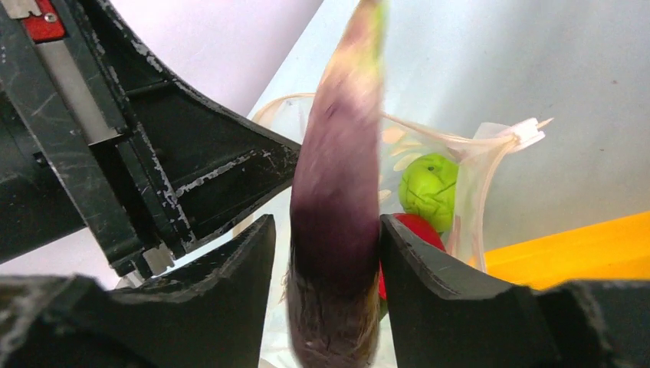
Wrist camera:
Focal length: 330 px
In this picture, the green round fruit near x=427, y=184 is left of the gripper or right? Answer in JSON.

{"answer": "right"}

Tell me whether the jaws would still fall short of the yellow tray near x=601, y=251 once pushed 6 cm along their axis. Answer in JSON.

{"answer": false}

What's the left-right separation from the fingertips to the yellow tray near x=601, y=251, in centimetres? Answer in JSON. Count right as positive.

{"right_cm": 20.2}

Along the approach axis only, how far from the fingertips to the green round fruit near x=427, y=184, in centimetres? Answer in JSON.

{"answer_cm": 9.5}

